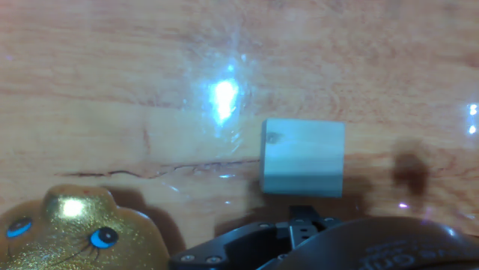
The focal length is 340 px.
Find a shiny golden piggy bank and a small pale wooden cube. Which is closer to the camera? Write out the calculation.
Shiny golden piggy bank: at (67, 232), depth: about 17.5 cm
Small pale wooden cube: at (301, 142), depth: about 22.2 cm
Depths: 17.5 < 22.2
Closer: shiny golden piggy bank
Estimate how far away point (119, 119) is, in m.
0.26
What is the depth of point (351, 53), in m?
0.27
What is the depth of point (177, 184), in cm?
26.1
